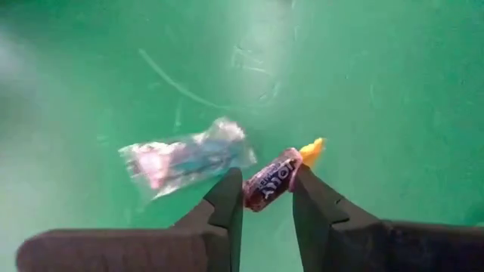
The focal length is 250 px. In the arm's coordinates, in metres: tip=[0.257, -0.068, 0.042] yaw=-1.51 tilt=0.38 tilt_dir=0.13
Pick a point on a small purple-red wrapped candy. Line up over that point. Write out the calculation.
Small purple-red wrapped candy: at (270, 181)
Spot straight below the gripper: (266, 180)
Error right in the image ≈ 0.001 m
Error up in the image ≈ 0.000 m
Image right, in the arm's axes = (cos(yaw), sin(yaw)) = (cos(-1.51), sin(-1.51)) = (0.061, -0.998)
Image up, in the arm's axes = (-sin(yaw), cos(yaw)) = (0.998, 0.061)
Move = error right × image right + error up × image up = 0.001 × (0.061, -0.998) + 0.000 × (0.998, 0.061) = (0.000, -0.001) m
Goal = tip + move = (0.257, -0.068) + (0.000, -0.001) = (0.257, -0.069) m
Distance to move = √(0.000² + (-0.001)²) = 0.001 m
Lined up before the move (within 0.02 m)? 0.001 < 0.02, so yes
